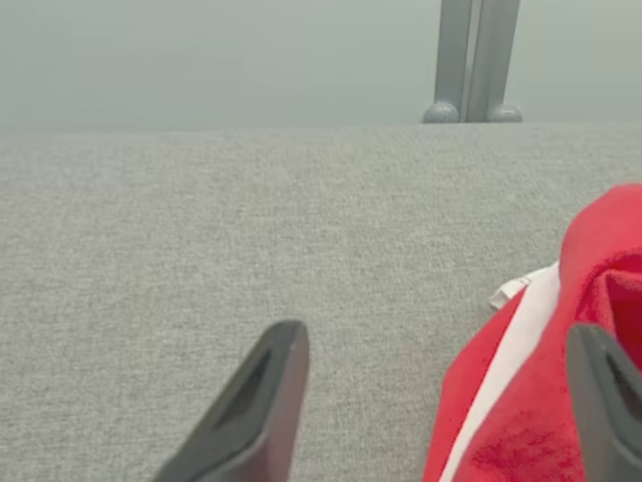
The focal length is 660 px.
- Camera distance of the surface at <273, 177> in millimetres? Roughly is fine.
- Maybe 352 mm.
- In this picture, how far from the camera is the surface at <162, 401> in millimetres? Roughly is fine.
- Looks like 232 mm.
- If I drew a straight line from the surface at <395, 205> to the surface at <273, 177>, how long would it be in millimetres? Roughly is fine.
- I'd say 69 mm.
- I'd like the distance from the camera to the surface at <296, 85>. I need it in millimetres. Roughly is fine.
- Somewhere near 696 mm.
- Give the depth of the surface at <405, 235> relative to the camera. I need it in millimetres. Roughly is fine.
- The depth is 304 mm.
